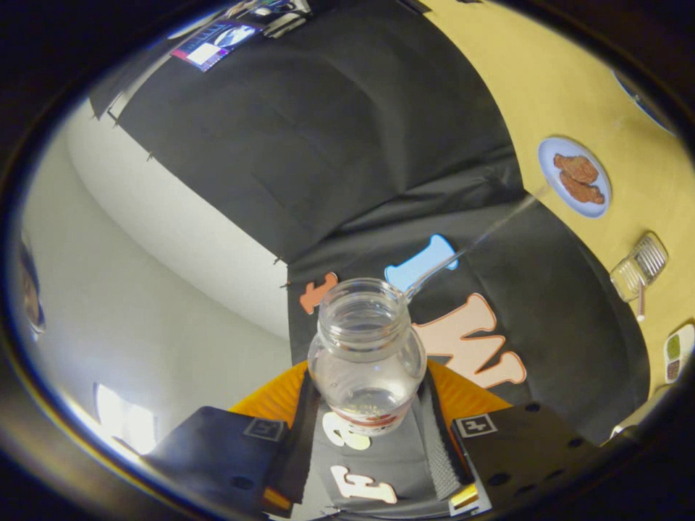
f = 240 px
**Question:** The surface at (198,328) or the surface at (223,191): which one is farther away from the camera?
**Answer:** surface at (198,328)

**Question:** Guess how far the surface at (536,239) is from the lens. I need it in millimetres. A rough figure will do.
**Answer:** 572

**Question:** the surface at (279,308) or the surface at (541,121) nearer to camera
**Answer:** surface at (541,121)

